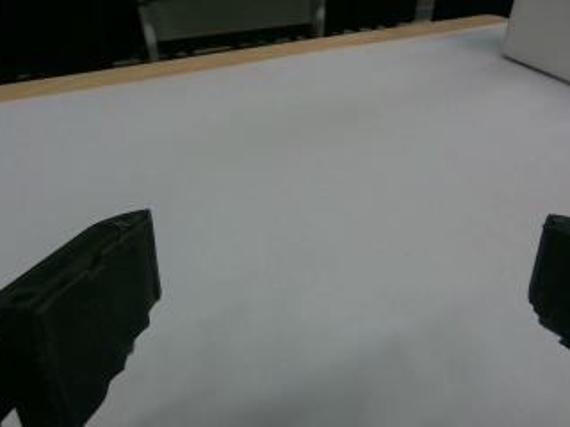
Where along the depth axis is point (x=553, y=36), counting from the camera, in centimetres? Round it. 37 cm
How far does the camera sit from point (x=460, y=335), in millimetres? 168 mm
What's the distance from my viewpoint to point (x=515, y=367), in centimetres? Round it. 16 cm
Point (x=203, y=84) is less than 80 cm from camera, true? yes
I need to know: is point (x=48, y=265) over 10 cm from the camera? no
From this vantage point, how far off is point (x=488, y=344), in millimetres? 165 mm
